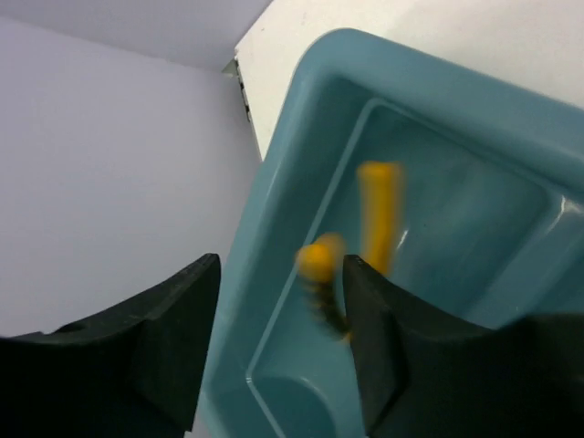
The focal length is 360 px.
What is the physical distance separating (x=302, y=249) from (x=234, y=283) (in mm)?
50

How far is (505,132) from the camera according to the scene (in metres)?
0.11

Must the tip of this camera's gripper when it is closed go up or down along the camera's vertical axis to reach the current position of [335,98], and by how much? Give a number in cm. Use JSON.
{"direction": "up", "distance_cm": 7.9}

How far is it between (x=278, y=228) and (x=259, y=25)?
240 millimetres

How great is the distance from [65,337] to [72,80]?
32.3 centimetres

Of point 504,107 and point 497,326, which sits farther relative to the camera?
point 497,326

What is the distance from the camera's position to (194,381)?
113mm

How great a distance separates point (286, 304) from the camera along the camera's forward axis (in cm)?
26.2

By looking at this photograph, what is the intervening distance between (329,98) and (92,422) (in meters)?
0.16

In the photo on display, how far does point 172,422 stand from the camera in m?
0.09

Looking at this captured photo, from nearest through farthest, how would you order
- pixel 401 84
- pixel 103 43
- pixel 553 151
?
pixel 553 151 → pixel 401 84 → pixel 103 43

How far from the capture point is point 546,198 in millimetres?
138

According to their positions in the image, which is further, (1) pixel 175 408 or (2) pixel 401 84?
(2) pixel 401 84

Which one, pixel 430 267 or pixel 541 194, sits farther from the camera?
pixel 430 267

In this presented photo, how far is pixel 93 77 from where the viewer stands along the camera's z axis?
1.056 feet

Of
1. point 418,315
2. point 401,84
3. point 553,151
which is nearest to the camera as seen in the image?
point 418,315

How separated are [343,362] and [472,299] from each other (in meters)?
0.14

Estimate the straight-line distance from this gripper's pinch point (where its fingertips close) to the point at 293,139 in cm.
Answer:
7.1

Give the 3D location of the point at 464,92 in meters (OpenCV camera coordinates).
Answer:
(0.059, -0.045, 0.121)

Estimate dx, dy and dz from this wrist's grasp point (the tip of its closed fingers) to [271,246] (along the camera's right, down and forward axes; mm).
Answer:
(-9, -2, 74)

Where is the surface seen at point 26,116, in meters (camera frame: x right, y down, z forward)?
(-0.212, -0.085, 0.279)

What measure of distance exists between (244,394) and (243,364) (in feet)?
0.09

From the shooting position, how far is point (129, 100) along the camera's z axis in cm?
33.8

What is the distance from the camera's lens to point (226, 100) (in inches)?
16.36

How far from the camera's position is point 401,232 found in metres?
0.23

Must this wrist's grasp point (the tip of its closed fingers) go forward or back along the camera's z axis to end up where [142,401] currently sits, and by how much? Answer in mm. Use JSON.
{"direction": "back", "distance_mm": 74}

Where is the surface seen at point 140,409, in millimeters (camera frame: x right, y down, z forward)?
(-33, 39, 75)
